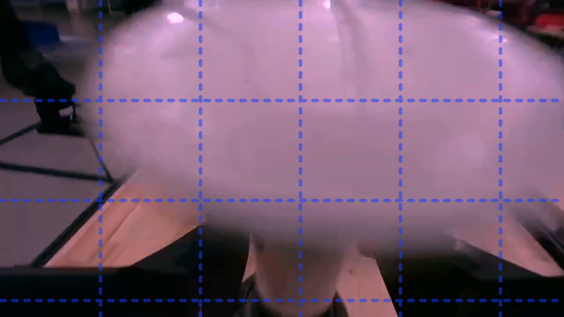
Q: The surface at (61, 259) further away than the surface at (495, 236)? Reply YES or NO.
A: NO
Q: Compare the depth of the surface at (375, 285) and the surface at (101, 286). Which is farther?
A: the surface at (375, 285)
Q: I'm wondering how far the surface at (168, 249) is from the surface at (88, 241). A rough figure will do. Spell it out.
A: forty-three centimetres
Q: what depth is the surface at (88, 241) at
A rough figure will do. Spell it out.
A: forty centimetres
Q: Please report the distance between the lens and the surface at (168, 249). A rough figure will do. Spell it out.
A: six centimetres
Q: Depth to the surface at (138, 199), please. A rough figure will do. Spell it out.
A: forty-eight centimetres
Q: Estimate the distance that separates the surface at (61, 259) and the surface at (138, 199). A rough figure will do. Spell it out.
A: thirteen centimetres
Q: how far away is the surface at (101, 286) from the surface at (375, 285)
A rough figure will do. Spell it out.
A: thirty-nine centimetres
